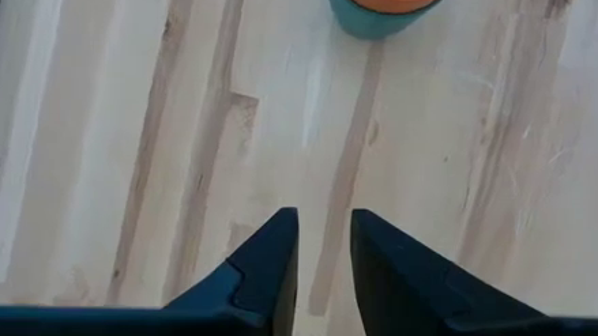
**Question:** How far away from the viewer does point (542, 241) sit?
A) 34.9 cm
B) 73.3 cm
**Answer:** A

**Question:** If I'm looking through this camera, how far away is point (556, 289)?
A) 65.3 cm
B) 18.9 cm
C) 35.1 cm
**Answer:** C

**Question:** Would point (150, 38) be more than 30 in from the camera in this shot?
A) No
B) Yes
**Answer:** A

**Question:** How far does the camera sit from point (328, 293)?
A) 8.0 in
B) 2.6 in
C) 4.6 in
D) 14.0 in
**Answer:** D

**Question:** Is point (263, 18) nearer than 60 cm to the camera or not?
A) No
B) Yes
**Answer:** B

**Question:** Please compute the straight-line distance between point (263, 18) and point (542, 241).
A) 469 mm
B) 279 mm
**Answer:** B

